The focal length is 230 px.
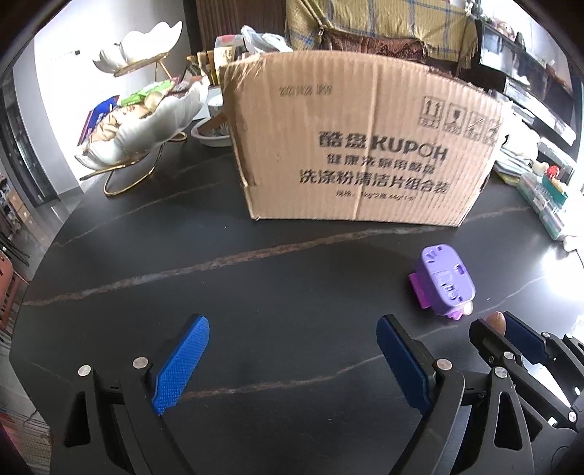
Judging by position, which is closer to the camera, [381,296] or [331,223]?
[381,296]

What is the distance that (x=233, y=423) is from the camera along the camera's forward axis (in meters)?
0.12

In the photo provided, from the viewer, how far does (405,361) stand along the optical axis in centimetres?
7.9

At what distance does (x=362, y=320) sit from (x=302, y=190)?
119 mm

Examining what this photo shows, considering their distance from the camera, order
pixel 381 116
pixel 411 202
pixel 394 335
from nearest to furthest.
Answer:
1. pixel 394 335
2. pixel 381 116
3. pixel 411 202

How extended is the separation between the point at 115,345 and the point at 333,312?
0.662 feet

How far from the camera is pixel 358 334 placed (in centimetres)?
15.3

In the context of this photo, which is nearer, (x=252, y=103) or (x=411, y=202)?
(x=252, y=103)

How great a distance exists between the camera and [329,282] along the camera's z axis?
0.18 m

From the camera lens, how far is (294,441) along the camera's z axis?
0.11 m

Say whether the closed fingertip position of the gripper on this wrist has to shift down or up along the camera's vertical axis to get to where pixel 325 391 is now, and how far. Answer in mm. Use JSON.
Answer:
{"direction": "down", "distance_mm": 57}

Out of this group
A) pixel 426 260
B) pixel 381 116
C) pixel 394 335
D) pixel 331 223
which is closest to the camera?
pixel 394 335

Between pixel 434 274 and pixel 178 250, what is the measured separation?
9.35 inches

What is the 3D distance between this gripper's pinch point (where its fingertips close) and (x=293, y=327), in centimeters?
3.6

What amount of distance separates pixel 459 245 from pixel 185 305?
0.911ft

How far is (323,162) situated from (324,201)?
4.3 centimetres

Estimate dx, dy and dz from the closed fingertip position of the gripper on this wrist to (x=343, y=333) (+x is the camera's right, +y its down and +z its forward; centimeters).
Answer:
(3.8, 2.3, 2.5)

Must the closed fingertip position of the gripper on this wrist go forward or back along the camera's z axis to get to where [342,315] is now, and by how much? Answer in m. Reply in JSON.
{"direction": "forward", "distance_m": 0.033}

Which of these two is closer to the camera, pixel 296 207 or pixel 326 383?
pixel 326 383

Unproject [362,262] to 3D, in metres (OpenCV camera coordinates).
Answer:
(0.061, 0.007, 0.191)

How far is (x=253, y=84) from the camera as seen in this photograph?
4.52 inches

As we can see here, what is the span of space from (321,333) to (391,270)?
84 millimetres

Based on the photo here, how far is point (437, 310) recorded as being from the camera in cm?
14.3

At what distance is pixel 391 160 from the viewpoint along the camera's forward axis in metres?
0.15

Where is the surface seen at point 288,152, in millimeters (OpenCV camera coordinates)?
(-3, -78, 159)

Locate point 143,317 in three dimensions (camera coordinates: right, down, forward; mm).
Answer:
(-136, 58, 169)

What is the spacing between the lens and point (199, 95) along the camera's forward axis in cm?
27.2
